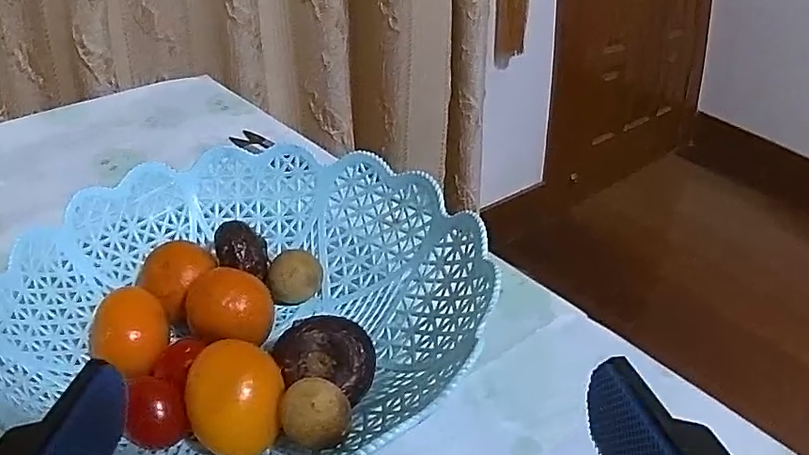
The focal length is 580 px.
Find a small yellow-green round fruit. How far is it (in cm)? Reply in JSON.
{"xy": [313, 408], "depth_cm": 18.3}
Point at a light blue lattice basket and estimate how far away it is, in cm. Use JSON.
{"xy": [407, 268], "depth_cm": 26.6}
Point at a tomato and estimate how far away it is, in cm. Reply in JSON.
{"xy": [157, 420], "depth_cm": 19.1}
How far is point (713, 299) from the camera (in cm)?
135.0
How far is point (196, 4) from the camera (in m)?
0.813
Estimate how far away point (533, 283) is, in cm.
28.7
